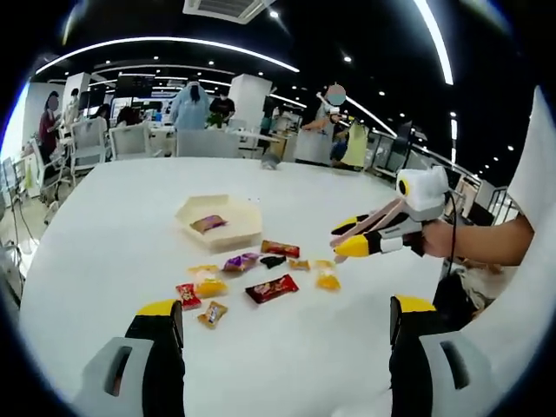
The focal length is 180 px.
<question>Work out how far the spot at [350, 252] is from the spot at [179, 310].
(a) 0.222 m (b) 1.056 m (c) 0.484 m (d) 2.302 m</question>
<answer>(a)</answer>
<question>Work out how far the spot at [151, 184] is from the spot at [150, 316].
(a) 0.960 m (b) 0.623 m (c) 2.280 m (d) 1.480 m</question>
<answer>(b)</answer>
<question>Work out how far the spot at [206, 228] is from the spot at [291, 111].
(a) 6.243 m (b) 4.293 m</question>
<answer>(a)</answer>
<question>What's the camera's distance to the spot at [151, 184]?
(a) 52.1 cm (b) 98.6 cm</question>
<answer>(a)</answer>
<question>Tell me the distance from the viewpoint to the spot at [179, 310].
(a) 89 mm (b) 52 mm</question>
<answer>(a)</answer>
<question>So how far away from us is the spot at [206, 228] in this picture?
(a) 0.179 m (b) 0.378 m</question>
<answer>(b)</answer>
